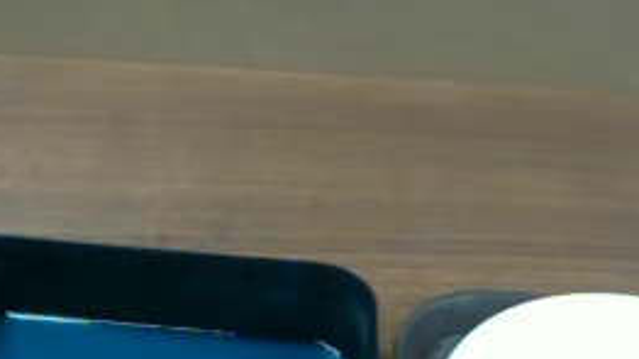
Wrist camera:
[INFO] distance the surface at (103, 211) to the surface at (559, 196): 0.272 m
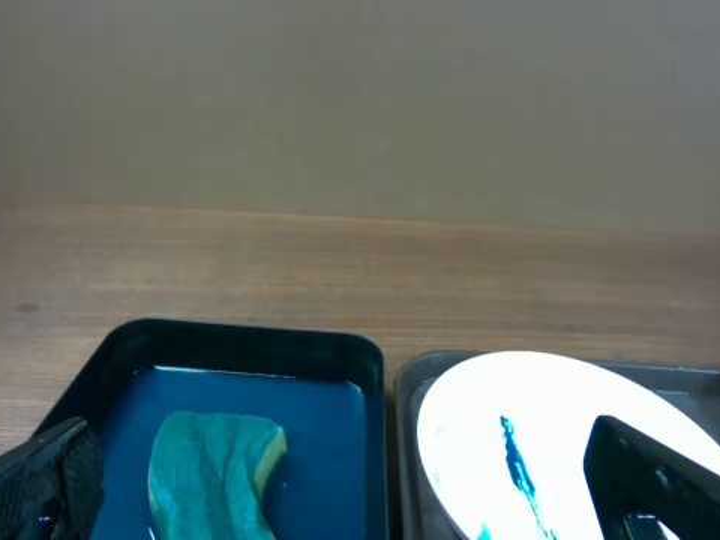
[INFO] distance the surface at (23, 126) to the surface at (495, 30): 0.548 m
